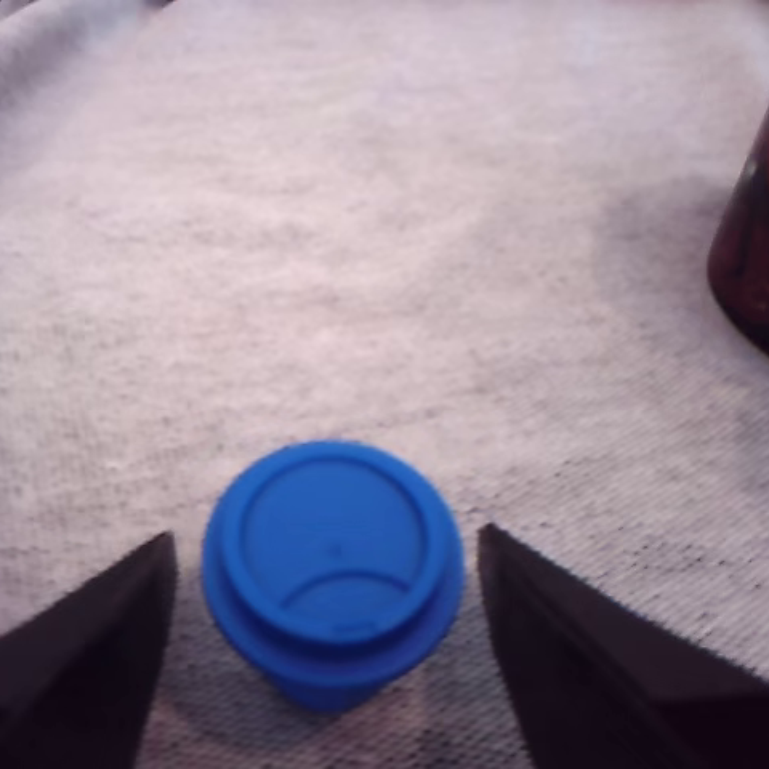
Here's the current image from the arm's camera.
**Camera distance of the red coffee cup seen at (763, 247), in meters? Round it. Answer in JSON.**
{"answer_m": 0.16}

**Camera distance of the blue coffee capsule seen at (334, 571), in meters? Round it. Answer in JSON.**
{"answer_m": 0.09}

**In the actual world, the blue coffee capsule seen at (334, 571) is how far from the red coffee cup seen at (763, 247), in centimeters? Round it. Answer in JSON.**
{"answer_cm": 13}

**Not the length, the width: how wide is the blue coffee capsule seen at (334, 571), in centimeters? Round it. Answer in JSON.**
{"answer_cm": 3}

